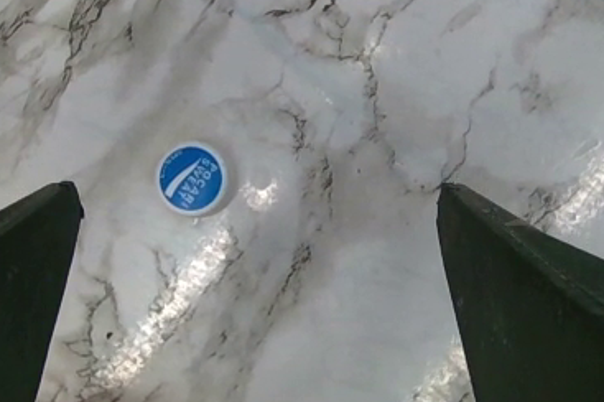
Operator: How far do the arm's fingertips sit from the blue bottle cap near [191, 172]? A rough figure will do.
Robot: 10 centimeters
